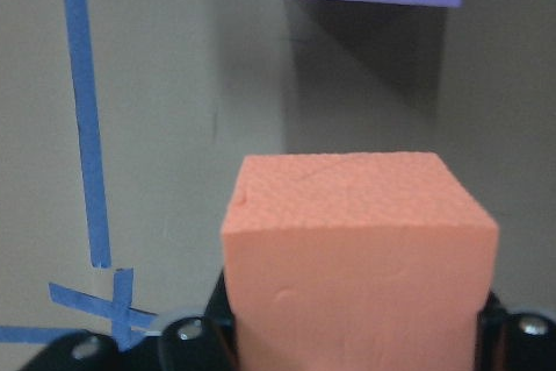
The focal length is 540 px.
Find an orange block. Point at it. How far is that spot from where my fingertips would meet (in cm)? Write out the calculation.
Where the fingertips would meet: pixel (346, 274), depth ≈ 15.9 cm
Orange block: pixel (359, 255), depth ≈ 11.9 cm
Forward = object depth - fingertip depth = 11.9 - 15.9 = -4.0 cm
Right of the fingertips ≈ 0.0 cm
Down from the fingertips ≈ -1.4 cm
Distance = √(forward² + right² + down²) = √((-4.0)² + 0.0² + (-1.4)²) = 4.2 cm
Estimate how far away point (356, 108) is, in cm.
24.8
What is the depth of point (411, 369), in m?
0.126
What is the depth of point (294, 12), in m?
0.236
